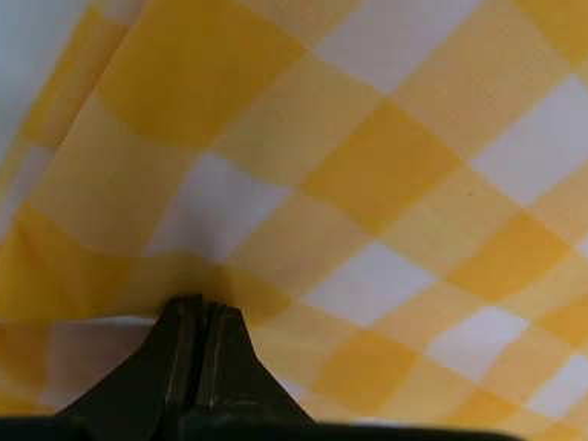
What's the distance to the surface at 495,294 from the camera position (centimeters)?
approx. 17.8 cm
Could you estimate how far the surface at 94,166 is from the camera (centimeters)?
approx. 10.5 cm
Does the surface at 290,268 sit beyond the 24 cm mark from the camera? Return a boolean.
false
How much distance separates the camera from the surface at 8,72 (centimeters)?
approx. 9.3 cm
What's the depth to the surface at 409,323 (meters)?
approx. 0.175 m
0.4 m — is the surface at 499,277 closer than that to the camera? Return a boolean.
true
